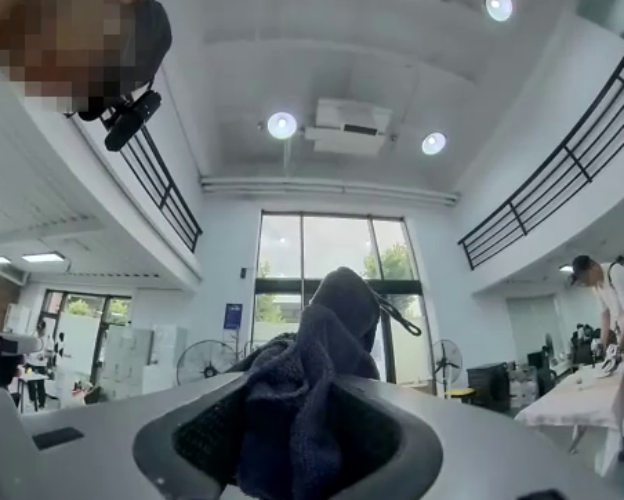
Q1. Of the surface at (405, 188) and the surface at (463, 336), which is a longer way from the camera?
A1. The surface at (405, 188).

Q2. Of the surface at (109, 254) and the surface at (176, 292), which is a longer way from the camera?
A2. The surface at (176, 292).

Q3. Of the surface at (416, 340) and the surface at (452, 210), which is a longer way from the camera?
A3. The surface at (452, 210).

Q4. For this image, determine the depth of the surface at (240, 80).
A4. Approx. 3.43m.

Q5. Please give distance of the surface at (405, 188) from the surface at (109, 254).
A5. Approx. 6.04m.

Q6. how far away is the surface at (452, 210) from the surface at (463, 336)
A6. Approx. 3.21m.

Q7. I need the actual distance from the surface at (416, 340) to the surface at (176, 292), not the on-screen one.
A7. Approx. 4.76m.

